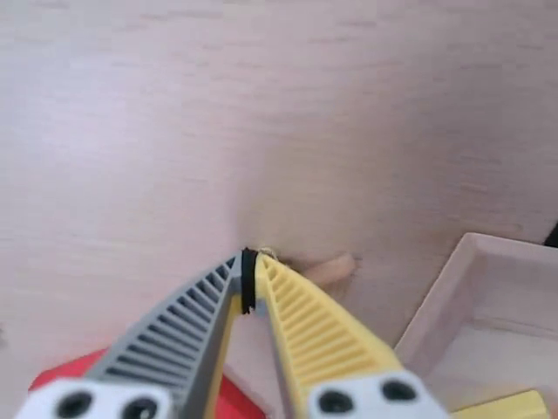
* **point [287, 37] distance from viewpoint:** 8.1cm
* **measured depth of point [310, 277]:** 11.7cm
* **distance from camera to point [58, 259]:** 12.0cm
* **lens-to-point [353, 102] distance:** 8.7cm
